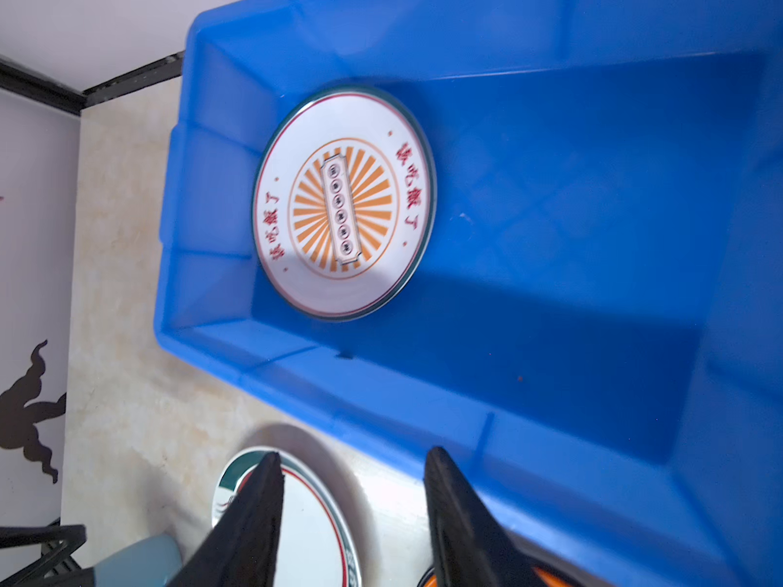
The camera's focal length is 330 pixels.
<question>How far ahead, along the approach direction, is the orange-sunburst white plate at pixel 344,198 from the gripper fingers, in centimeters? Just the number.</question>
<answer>21.6</answer>
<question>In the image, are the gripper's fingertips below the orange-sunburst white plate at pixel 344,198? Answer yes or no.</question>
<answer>Yes</answer>
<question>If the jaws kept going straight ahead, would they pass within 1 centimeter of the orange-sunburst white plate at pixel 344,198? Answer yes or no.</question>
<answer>No</answer>
